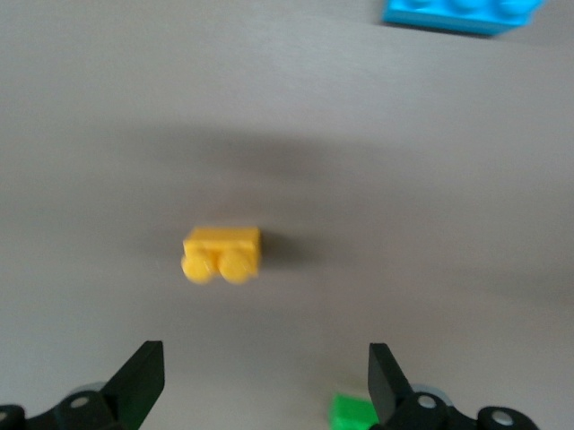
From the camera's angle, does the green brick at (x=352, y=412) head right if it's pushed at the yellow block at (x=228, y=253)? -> No.
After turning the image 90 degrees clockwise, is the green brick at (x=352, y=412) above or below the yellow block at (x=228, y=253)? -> Below.
